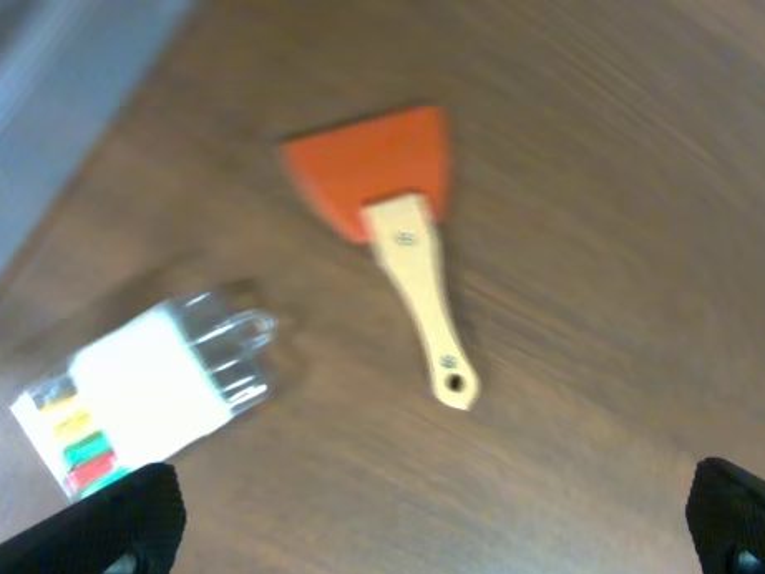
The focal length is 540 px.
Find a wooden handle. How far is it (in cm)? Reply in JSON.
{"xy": [407, 246], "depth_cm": 31.3}
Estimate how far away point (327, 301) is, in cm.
31.8
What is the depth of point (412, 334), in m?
0.326
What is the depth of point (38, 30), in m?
0.297
